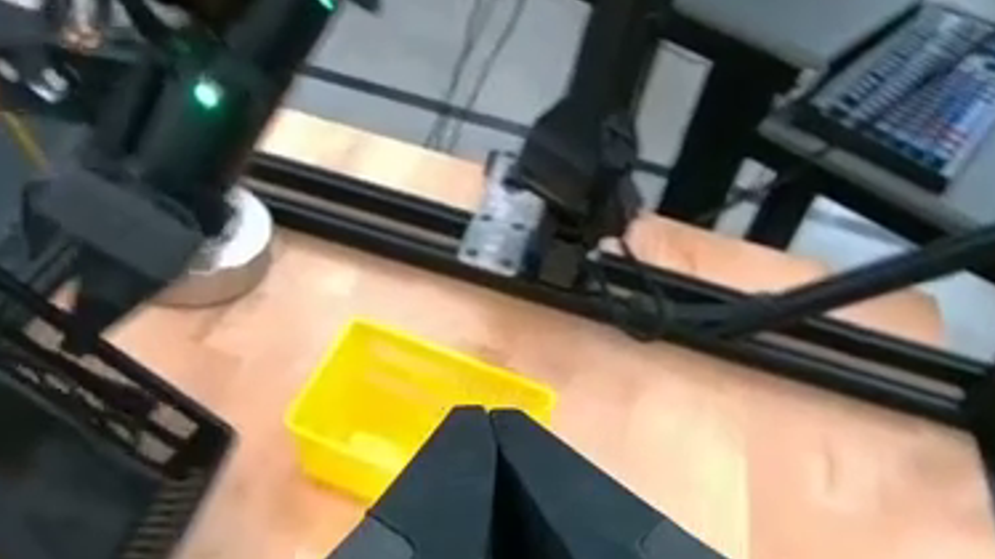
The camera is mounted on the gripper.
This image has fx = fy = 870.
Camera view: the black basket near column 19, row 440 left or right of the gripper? left
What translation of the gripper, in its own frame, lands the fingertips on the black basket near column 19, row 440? 0.196m left; 0.146m down; 0.265m forward
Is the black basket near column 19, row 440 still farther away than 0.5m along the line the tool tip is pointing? no
